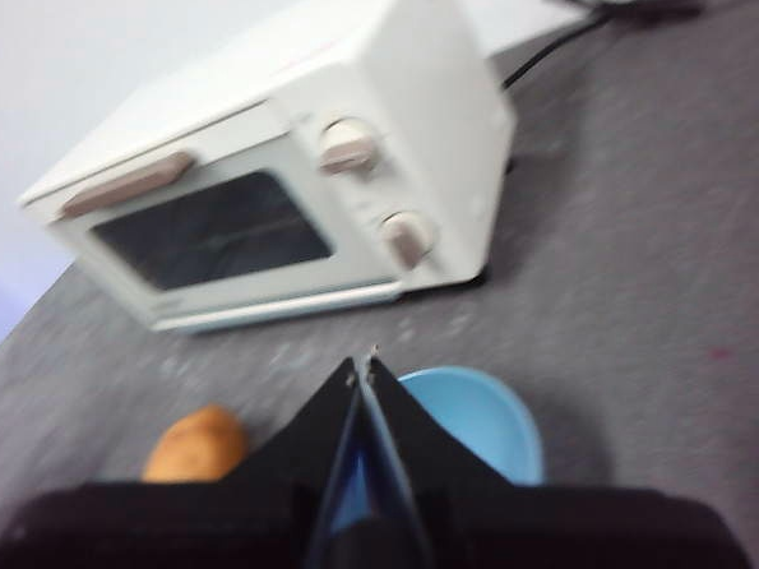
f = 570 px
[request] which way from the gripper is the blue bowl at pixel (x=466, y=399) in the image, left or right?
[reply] Right
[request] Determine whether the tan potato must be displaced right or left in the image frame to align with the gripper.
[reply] Right
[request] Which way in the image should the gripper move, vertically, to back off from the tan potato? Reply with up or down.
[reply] Up
